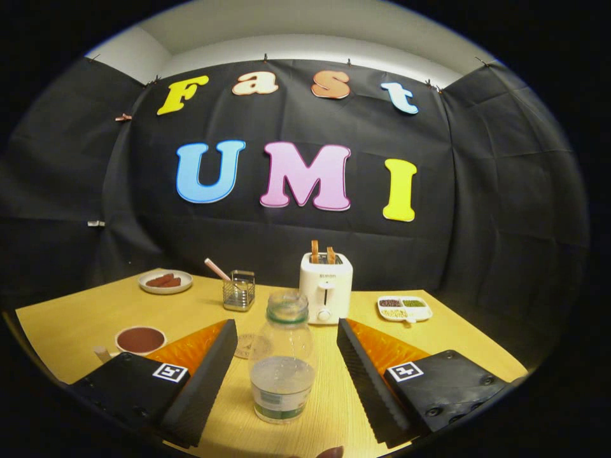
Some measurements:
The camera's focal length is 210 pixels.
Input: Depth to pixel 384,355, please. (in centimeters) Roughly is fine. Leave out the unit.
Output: 8
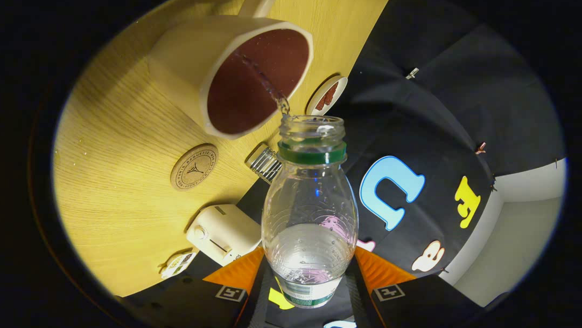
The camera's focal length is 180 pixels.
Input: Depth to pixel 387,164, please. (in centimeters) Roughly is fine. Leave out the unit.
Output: 69
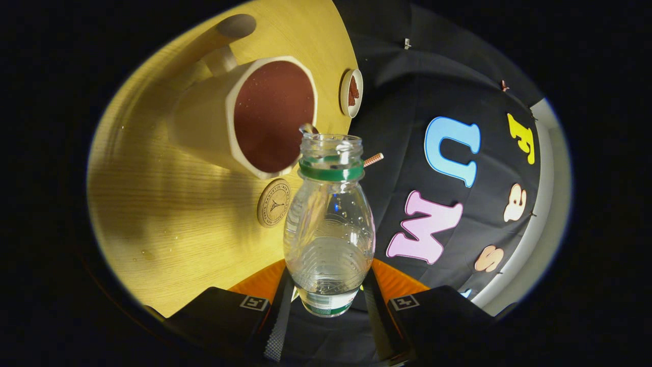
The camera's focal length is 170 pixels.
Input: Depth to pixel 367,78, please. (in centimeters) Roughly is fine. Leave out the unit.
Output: 63
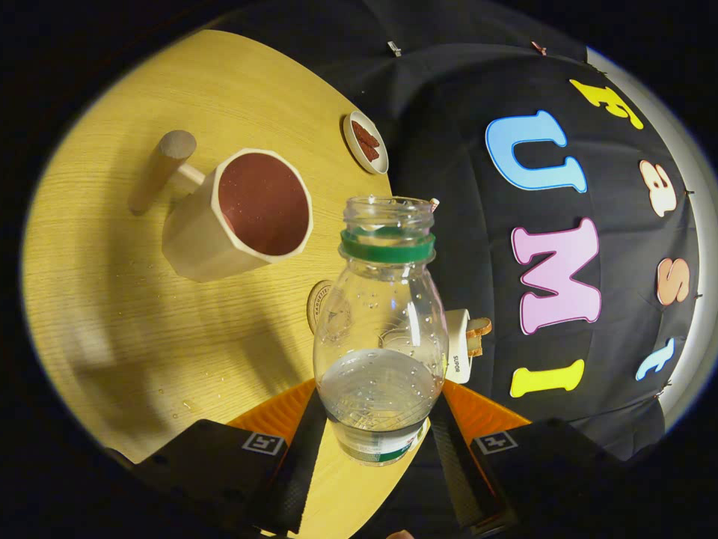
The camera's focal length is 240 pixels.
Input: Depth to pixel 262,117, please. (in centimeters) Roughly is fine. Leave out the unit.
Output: 30
